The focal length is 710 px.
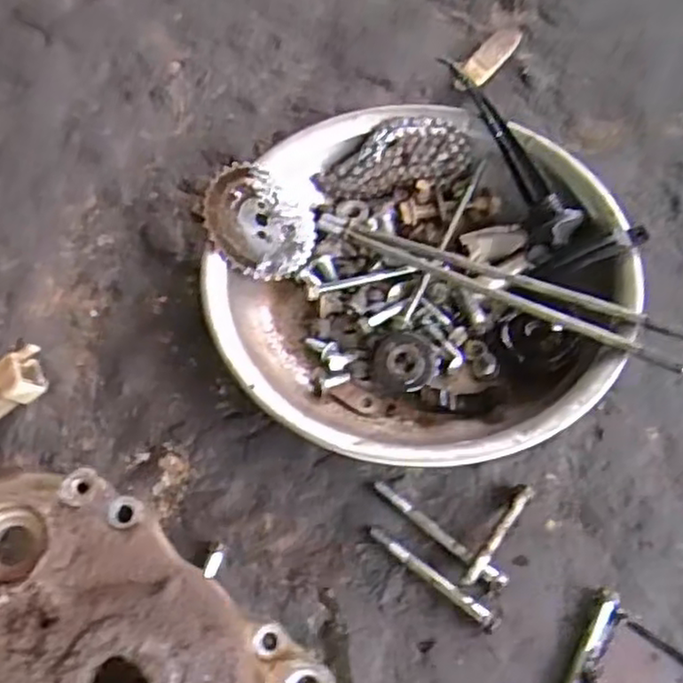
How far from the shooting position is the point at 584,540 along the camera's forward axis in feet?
1.046

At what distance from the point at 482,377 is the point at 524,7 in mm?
311

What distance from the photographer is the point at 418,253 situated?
375 mm

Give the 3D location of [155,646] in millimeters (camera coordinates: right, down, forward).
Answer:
(-57, 93, 218)

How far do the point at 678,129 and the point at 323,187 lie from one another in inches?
8.79

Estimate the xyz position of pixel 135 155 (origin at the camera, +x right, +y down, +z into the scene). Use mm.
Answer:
(-127, -114, 437)

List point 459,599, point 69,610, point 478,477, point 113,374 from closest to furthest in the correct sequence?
point 69,610
point 459,599
point 478,477
point 113,374

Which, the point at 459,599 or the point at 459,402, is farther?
the point at 459,402

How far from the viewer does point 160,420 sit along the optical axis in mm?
352

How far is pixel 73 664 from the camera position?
0.212m

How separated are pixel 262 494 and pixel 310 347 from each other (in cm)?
7.9

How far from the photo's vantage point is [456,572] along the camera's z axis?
307mm

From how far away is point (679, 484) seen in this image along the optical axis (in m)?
0.330

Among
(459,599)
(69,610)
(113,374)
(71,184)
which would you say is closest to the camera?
(69,610)

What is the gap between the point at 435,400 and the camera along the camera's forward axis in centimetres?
34.6

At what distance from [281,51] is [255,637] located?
38.6 cm

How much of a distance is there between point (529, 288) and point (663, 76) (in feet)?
0.723

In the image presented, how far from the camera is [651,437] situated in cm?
34.1

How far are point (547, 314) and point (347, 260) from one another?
114 millimetres

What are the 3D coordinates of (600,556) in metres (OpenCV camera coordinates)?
(0.114, 0.095, 0.314)

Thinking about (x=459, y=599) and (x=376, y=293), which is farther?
(x=376, y=293)

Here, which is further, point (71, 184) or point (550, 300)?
point (71, 184)

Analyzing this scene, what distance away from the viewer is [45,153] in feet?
1.436
